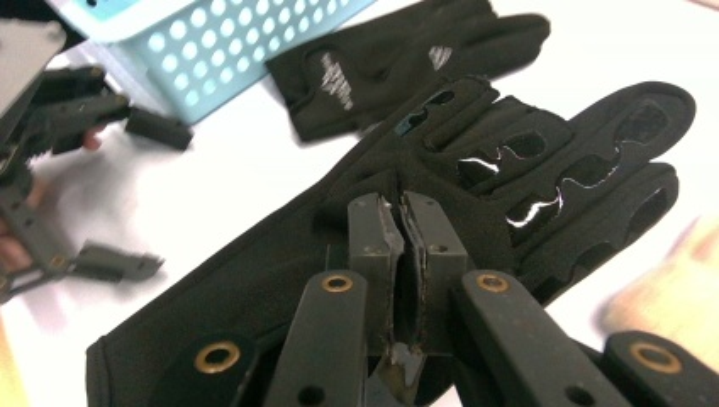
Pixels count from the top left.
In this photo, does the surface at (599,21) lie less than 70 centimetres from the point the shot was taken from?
Yep.
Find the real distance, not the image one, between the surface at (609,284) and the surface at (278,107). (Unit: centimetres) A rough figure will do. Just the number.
24
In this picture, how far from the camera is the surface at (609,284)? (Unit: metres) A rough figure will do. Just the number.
0.19
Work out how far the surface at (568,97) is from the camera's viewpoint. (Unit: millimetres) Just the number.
259
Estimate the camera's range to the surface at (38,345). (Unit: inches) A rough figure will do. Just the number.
8
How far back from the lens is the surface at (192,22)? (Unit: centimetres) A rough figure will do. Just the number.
23
